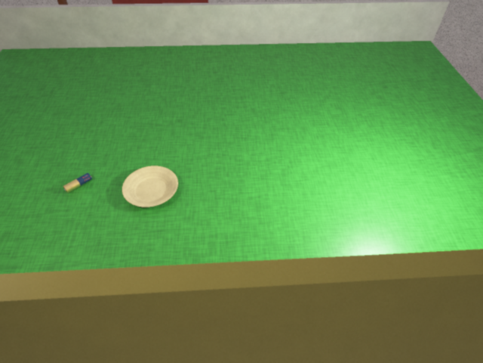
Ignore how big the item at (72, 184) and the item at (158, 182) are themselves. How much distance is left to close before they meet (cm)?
9.6 centimeters
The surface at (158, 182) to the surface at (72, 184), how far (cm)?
21.7 centimeters
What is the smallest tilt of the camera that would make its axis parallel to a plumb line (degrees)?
43°
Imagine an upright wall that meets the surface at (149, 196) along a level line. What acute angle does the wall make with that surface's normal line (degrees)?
0°
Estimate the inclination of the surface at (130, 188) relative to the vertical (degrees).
61°
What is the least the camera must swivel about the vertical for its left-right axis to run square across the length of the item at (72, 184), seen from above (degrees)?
44°
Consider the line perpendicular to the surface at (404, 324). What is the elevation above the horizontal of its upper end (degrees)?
0°
